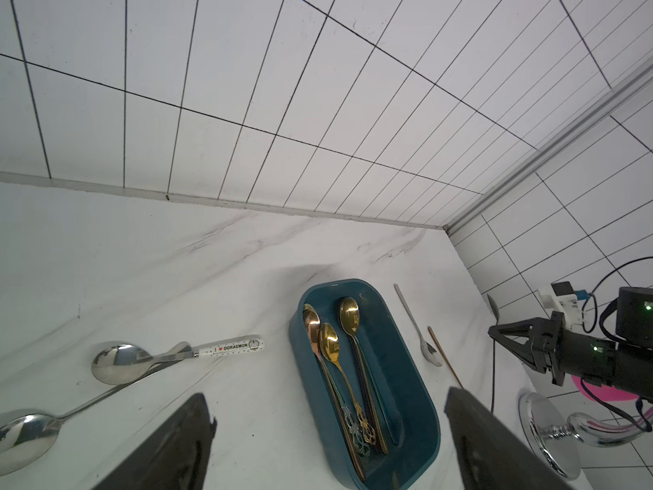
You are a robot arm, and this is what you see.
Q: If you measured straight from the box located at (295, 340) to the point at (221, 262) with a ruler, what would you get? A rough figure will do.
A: Looks like 15cm.
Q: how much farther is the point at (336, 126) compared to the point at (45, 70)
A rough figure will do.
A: 17cm.
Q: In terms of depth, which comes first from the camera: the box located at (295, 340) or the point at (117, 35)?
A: The point at (117, 35).
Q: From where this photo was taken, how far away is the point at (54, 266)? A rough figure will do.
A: Approximately 30cm.
